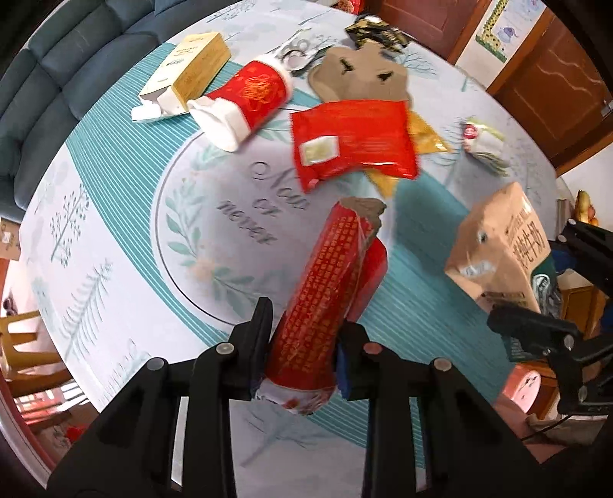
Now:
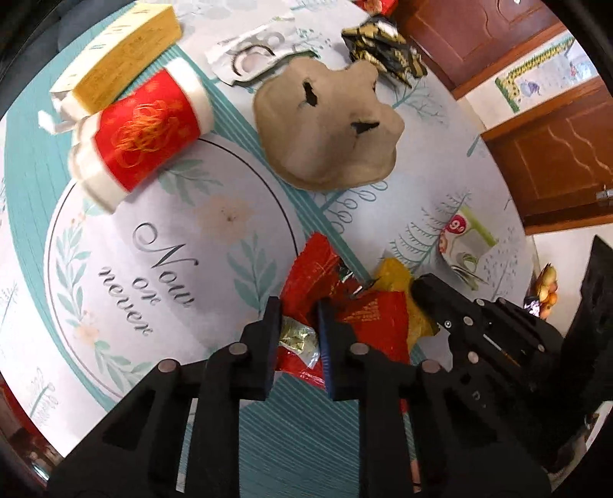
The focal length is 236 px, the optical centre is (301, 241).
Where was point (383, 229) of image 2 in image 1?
hidden
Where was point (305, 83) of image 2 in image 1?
[341, 60]
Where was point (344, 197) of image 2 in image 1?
hidden
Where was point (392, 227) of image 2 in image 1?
hidden
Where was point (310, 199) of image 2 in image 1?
hidden
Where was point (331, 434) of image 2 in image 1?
[444, 318]
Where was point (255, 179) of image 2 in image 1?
hidden
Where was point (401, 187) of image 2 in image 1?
[423, 116]
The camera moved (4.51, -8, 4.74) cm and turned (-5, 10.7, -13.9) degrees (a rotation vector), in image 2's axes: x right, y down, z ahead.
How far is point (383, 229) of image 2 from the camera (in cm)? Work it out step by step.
In image 1: hidden, so can't triangulate
Depth ≈ 16.0 cm
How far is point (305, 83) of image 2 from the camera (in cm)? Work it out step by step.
In image 1: (341, 60)
Lens distortion: too large to triangulate
Depth ≈ 10.9 cm
